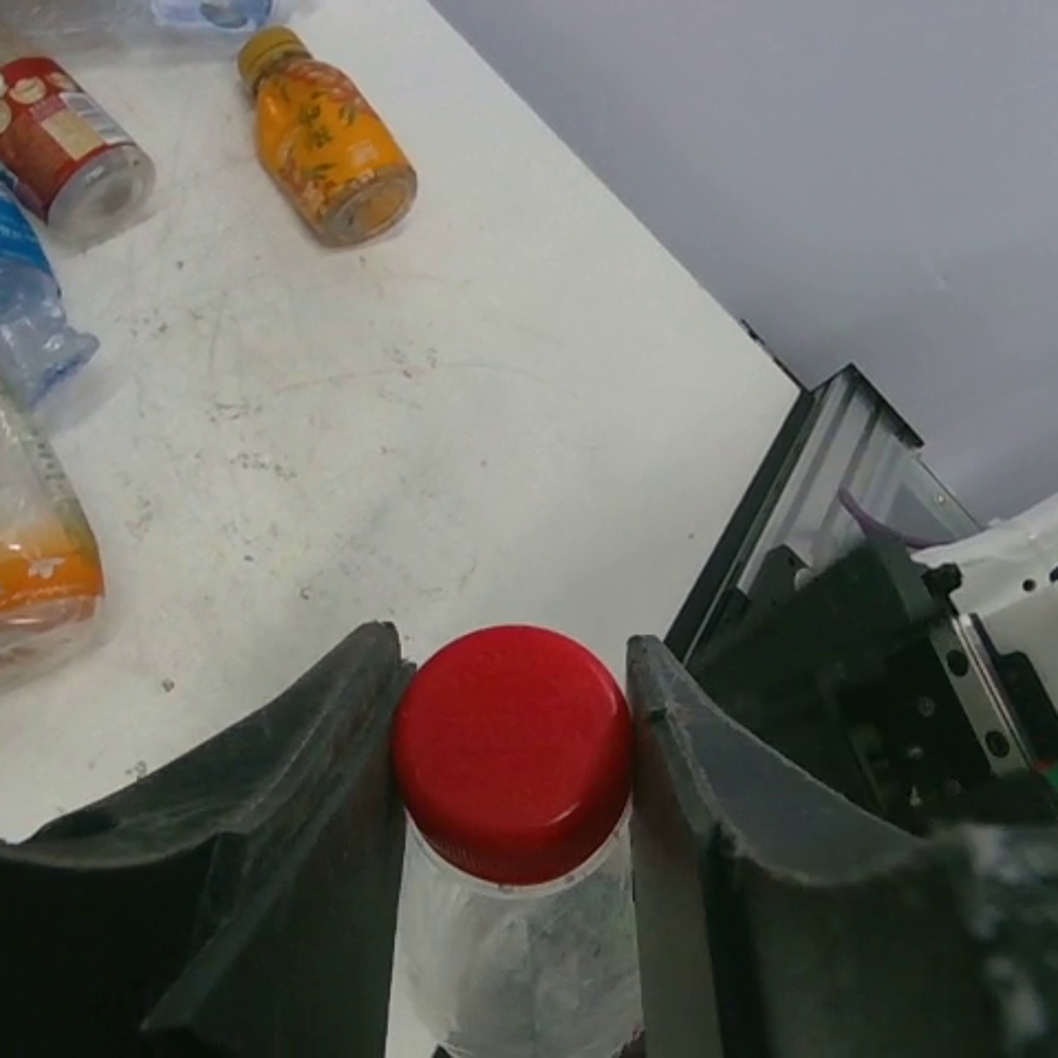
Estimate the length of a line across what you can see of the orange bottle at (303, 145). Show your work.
True size ≈ 6.7 cm
Endpoints: (269, 171), (364, 101)
Size in pixels = √((364 − 269)² + (171 − 101)²) = 118 px
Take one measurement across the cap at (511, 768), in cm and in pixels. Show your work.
True size ≈ 3.2 cm
Endpoints: (511, 627), (511, 882)
Size in pixels = 882 − 627 = 255 px
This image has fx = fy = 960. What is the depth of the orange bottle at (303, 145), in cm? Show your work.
Depth = focal length × true size ÷ size in pixels = 960 × 6.7 ÷ 118 = 54.5 cm
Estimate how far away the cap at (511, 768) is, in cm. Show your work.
Depth = focal length × true size ÷ size in pixels = 960 × 3.2 ÷ 255 = 12.0 cm
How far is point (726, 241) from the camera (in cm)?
74.0
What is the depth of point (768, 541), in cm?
65.1
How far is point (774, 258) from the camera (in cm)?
73.2
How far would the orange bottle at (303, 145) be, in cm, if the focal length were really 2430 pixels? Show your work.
Depth = focal length × true size ÷ size in pixels = 2430 × 6.7 ÷ 118 = 138.0 cm
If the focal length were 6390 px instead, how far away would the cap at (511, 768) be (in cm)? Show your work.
Depth = focal length × true size ÷ size in pixels = 6390 × 3.2 ÷ 255 = 80.2 cm
